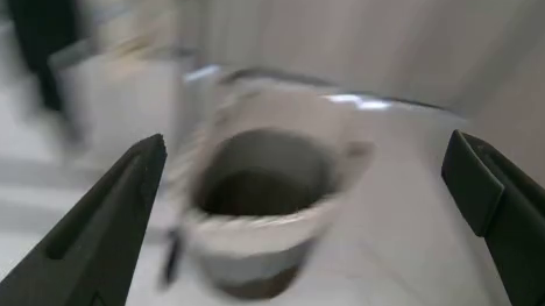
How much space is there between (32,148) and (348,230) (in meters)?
1.048

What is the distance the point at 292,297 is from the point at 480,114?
39.47 inches

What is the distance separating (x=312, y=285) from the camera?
108.1 cm

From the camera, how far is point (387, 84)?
1756 millimetres

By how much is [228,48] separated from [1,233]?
100.6 centimetres

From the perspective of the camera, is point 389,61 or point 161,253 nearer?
point 161,253

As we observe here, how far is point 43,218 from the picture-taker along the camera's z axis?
1.045m

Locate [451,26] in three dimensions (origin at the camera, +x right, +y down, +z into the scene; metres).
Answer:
(0.753, -0.534, 1.561)

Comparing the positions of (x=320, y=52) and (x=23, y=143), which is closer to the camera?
(x=23, y=143)

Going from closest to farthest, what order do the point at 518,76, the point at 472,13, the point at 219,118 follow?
the point at 219,118
the point at 518,76
the point at 472,13

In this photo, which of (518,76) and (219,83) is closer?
(518,76)

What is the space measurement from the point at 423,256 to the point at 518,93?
0.641 meters

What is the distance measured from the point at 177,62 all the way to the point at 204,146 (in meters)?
0.950

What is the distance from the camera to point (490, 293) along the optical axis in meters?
1.200

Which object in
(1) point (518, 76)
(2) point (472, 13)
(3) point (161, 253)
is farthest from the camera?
(2) point (472, 13)

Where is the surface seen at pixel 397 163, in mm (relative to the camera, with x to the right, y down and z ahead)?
(512, 43, 1528)

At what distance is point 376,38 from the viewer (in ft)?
5.174

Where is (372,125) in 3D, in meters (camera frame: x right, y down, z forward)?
(0.438, -0.122, 1.643)

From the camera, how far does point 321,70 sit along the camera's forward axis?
1.701 meters

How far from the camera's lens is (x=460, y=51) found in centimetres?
165.1

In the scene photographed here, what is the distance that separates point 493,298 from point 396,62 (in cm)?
101.1

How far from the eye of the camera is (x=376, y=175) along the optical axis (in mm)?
1446

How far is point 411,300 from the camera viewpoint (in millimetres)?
1128
